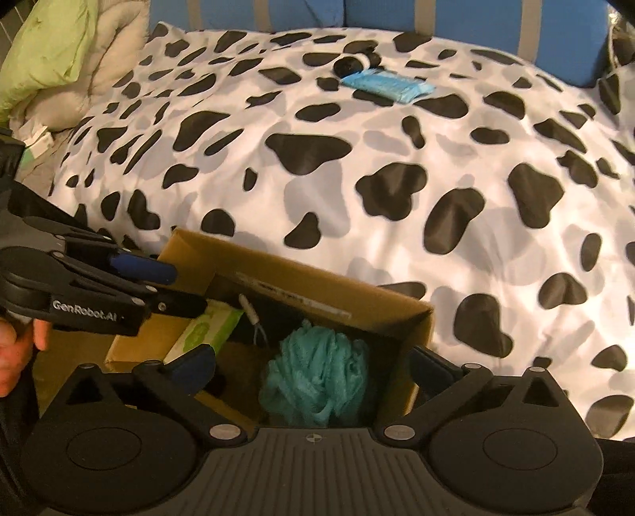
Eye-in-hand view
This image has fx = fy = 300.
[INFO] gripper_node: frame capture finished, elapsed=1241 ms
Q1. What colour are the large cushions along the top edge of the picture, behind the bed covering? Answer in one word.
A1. Blue

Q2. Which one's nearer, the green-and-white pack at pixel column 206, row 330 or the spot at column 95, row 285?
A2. spot at column 95, row 285

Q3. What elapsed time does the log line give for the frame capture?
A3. The log line gives an elapsed time of 1241 ms.

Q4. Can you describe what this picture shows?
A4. A robot gripper is held over an open cardboard box with a few items in it, next to a bed with a black-and-white spotted cover, while another robot arm reaches in from the left.

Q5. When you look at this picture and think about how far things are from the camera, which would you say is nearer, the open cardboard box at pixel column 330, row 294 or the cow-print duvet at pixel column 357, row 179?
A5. open cardboard box

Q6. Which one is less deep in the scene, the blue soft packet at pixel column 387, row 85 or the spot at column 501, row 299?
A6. spot at column 501, row 299

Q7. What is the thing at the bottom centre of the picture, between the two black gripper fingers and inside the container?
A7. A mesh bath puff

